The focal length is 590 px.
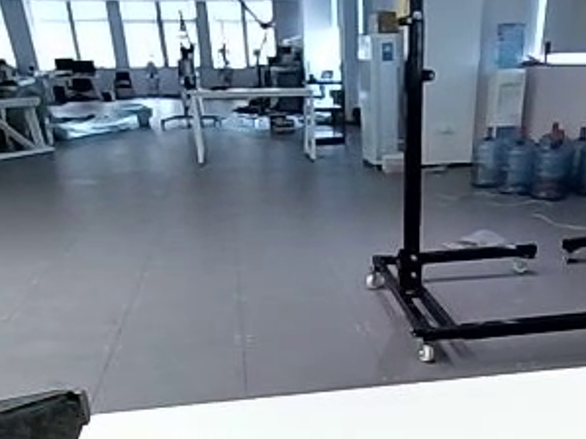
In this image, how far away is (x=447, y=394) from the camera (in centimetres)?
45.4

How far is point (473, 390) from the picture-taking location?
45.4 centimetres

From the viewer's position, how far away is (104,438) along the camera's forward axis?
17.29 inches

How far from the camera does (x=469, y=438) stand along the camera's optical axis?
1.291ft

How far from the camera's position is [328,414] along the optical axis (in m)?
0.44

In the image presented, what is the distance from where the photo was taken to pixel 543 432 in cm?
39.0

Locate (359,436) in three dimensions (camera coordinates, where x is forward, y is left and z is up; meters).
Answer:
(0.410, -0.047, -0.156)

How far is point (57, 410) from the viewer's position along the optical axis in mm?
91

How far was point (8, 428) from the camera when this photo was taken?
7.9cm

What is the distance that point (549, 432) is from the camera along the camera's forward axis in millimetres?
389
